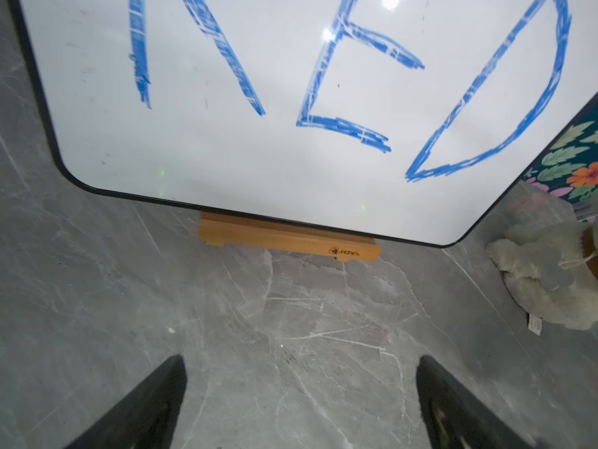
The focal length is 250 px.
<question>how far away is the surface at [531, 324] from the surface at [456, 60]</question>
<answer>Roughly 44.2 centimetres.</answer>
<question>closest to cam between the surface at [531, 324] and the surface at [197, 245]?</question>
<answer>The nearer one is the surface at [197, 245].</answer>
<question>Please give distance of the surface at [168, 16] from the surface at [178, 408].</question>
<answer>About 18.2 centimetres.</answer>
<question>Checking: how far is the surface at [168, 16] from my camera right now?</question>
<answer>I'd say 14.4 centimetres.</answer>
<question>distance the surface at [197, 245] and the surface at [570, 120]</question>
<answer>I'd say 37.8 centimetres.</answer>
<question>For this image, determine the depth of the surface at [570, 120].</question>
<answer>Around 22.7 centimetres.</answer>
